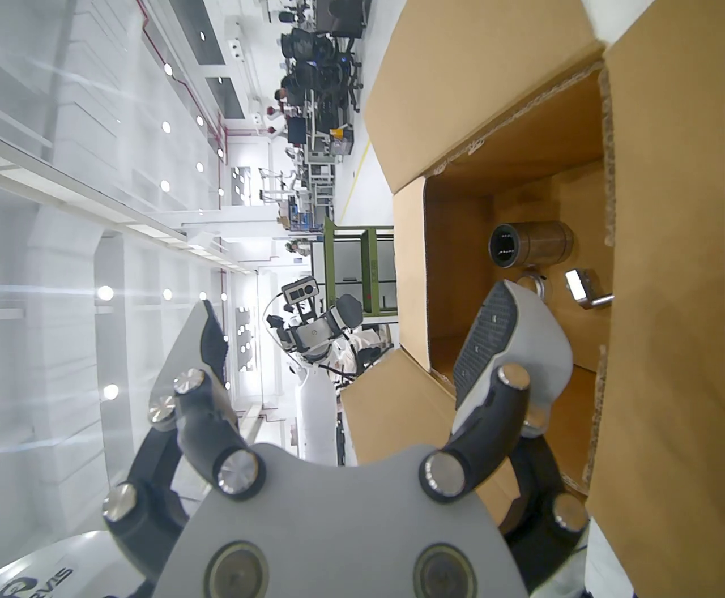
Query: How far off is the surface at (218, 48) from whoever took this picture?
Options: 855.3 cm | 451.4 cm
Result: 451.4 cm
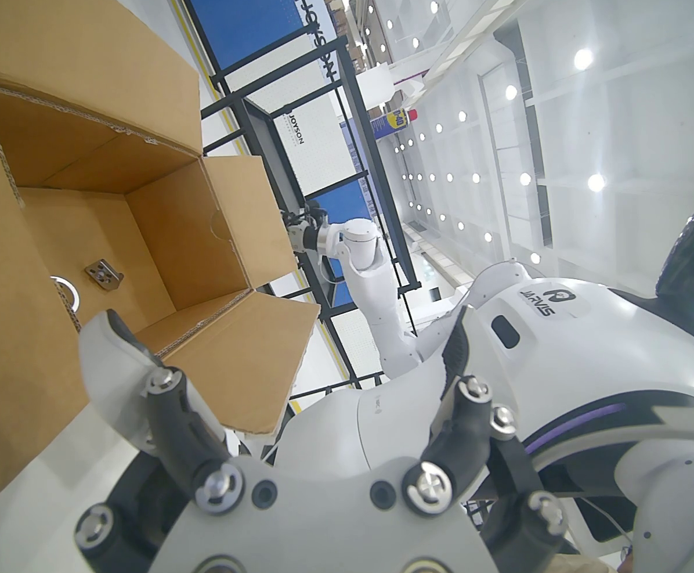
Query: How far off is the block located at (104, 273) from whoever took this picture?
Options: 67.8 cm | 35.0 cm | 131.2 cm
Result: 35.0 cm
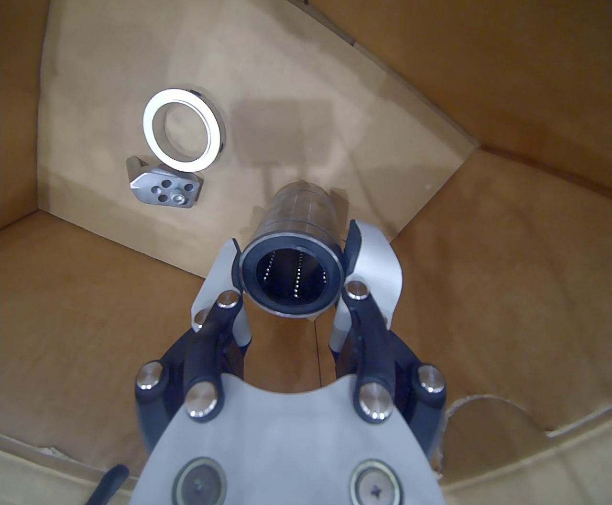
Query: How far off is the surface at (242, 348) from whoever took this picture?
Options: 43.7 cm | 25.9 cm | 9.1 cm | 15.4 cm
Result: 9.1 cm
